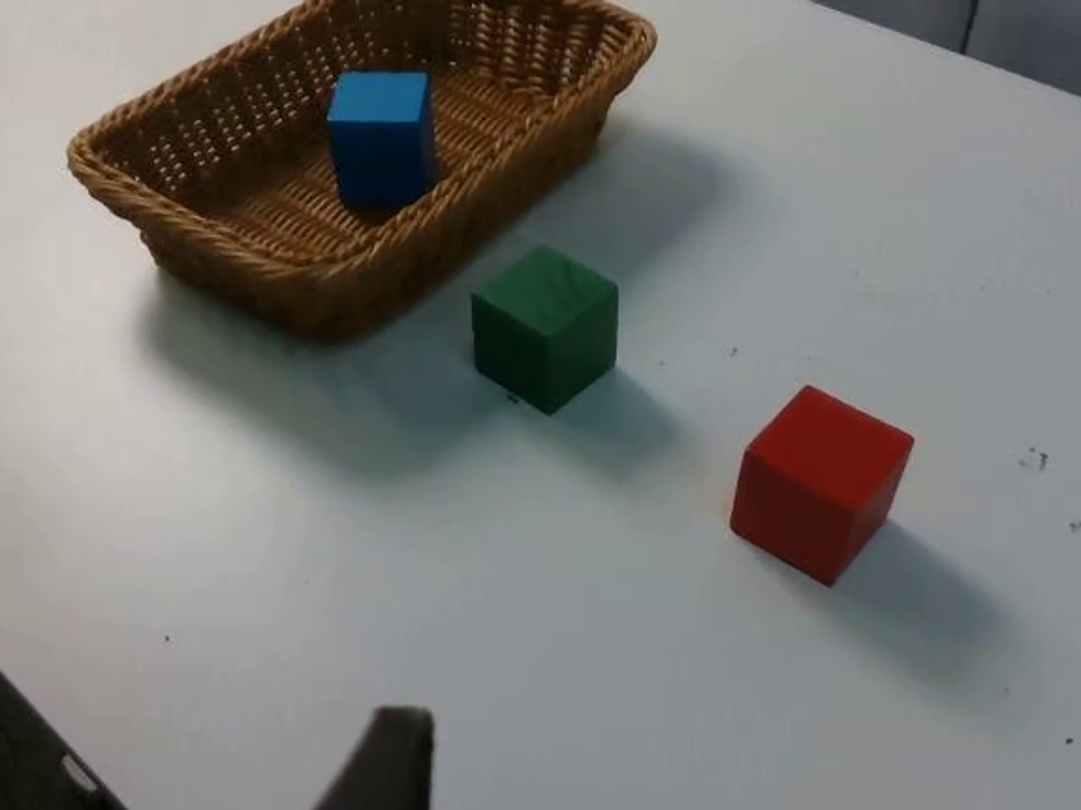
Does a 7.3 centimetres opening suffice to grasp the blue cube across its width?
Yes.
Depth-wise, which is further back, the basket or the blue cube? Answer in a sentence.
The blue cube is more distant.
